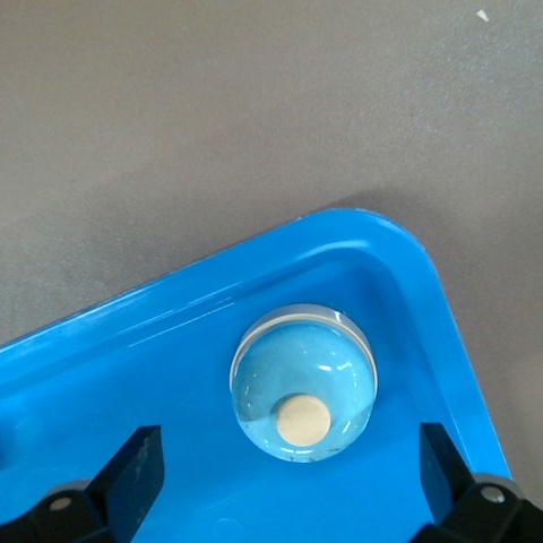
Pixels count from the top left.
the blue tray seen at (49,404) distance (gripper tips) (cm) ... 12.7
